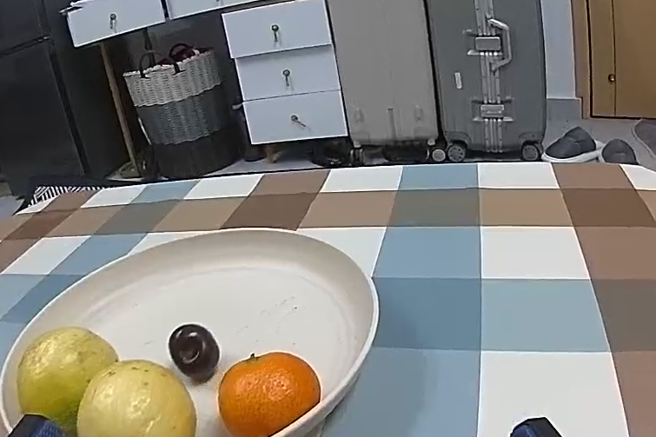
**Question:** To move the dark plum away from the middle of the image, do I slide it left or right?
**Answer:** Left.

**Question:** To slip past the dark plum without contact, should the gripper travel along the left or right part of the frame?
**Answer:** Right.

